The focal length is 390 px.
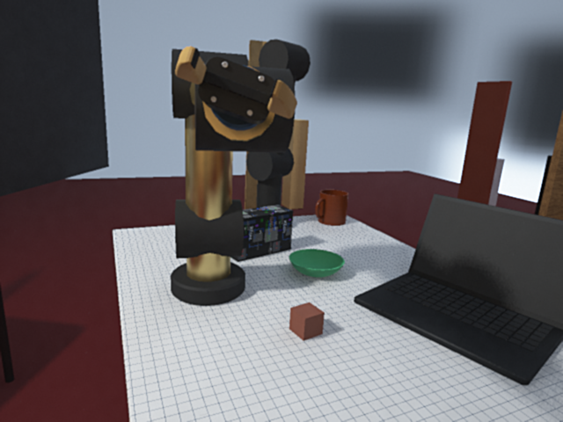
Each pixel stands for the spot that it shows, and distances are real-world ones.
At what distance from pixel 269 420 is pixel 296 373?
0.093 meters

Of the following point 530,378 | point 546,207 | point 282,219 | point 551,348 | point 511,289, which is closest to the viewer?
point 530,378

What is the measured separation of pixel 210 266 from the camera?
719 millimetres

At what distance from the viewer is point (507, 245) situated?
0.756 meters

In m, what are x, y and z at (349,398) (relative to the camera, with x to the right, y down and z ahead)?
(0.087, 0.239, 0.503)

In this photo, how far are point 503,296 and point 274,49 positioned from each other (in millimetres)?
770

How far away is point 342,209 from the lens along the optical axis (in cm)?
122.2

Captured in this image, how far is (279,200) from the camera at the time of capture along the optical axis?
116.0 centimetres

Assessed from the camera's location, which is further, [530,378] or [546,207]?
[546,207]

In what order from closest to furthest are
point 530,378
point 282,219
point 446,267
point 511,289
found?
point 530,378, point 511,289, point 446,267, point 282,219

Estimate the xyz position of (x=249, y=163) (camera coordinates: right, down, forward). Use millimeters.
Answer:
(-92, -135, 1129)

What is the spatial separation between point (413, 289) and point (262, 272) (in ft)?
1.034

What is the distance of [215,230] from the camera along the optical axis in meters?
0.693

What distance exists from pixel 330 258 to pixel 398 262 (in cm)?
17.9

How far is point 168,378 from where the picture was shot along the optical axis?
0.522 m

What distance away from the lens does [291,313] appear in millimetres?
640

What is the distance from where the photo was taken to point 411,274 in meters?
0.863

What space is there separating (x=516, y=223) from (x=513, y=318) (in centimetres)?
18.0

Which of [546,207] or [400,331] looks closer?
[400,331]

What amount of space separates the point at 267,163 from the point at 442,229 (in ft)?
1.589

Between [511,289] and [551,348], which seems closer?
[551,348]

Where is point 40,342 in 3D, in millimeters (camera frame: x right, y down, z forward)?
(-1006, 548, 1643)

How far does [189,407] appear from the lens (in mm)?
474
